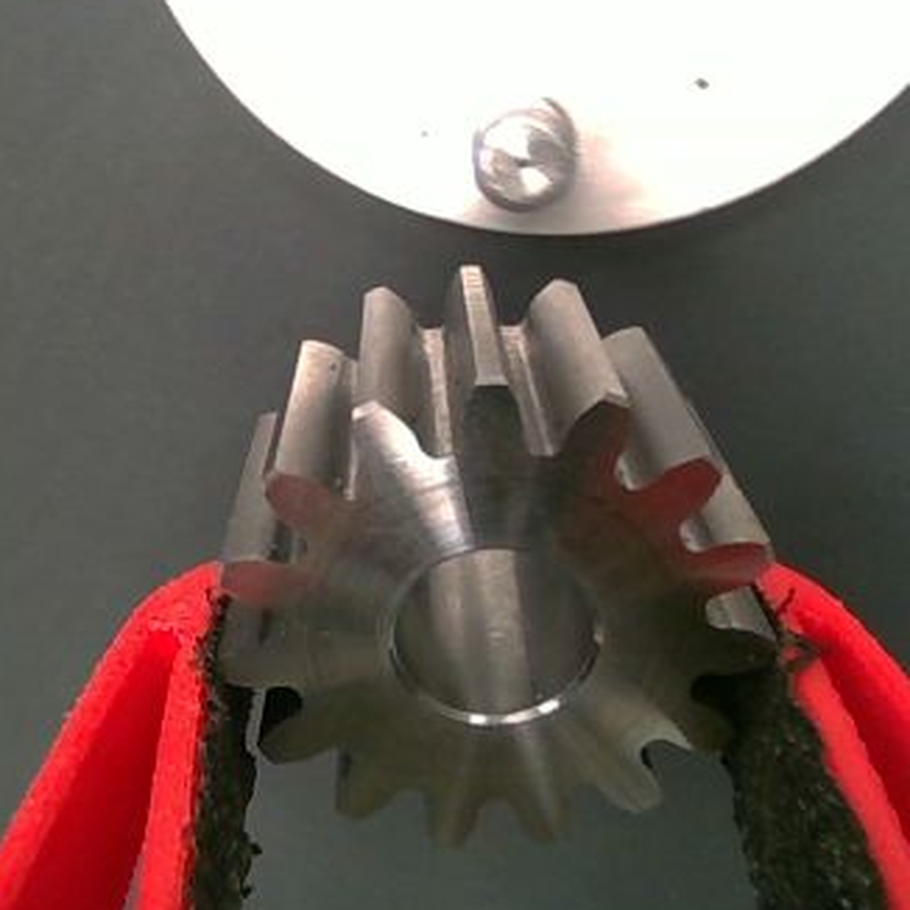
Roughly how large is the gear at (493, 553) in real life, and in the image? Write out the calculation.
True size ≈ 3.8 cm
Edges: (227, 562), (765, 545)
Apparent size = √((765 − 227)² + (562 − 545)²) = 538 px
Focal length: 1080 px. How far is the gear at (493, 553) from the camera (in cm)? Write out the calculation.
Depth = focal length × true size ÷ apparent size = 1080 × 3.8 ÷ 538 = 7.6 cm
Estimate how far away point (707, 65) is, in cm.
16.7
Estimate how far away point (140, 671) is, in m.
0.078
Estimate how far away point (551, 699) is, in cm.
8.3
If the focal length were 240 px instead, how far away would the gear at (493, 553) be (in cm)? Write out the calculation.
Depth = focal length × true size ÷ apparent size = 240 × 3.8 ÷ 538 = 1.7 cm
